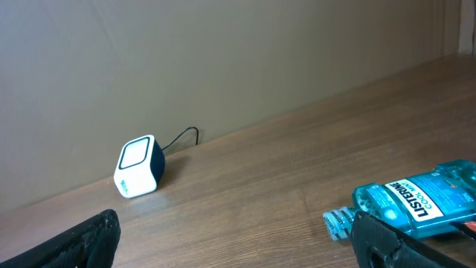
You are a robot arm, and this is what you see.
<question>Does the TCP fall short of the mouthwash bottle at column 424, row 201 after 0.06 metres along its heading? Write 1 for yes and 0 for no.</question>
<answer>1</answer>
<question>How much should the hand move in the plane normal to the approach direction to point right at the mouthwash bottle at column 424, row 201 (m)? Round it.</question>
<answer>right: 0.18, down: 0.09</answer>
